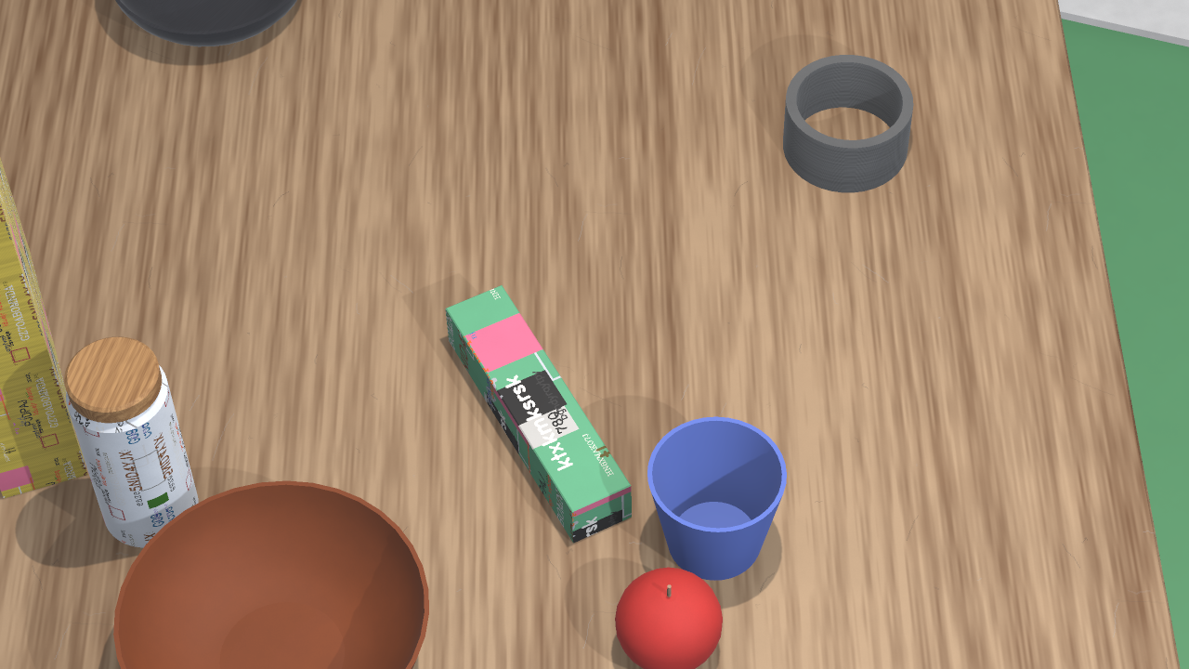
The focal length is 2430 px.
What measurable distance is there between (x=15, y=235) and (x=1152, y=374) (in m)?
1.410

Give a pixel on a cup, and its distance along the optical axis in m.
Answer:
(716, 493), 1.579 m

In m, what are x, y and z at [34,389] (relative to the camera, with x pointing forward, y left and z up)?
(1.526, 0.351, -0.035)

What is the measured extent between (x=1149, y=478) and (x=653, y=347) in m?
0.967

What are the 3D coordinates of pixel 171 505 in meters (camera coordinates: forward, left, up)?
(1.544, 0.269, -0.108)

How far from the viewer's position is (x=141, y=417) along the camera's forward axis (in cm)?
147.0

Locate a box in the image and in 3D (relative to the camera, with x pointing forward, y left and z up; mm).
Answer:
(539, 414), at (1588, 36, -52)

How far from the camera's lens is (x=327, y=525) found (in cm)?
154.5

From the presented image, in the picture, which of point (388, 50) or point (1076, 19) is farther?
point (1076, 19)

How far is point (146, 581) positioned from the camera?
1510 millimetres

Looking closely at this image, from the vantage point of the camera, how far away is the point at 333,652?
1.521m

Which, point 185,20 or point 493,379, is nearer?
point 493,379

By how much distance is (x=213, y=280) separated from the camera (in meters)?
1.710

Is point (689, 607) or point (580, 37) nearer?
point (689, 607)

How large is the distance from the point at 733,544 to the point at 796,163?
1.180 ft

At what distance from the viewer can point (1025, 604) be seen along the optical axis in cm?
153.8

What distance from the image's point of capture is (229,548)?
154.5cm

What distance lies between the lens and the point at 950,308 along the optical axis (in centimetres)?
168.3

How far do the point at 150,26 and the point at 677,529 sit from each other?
59.7 centimetres
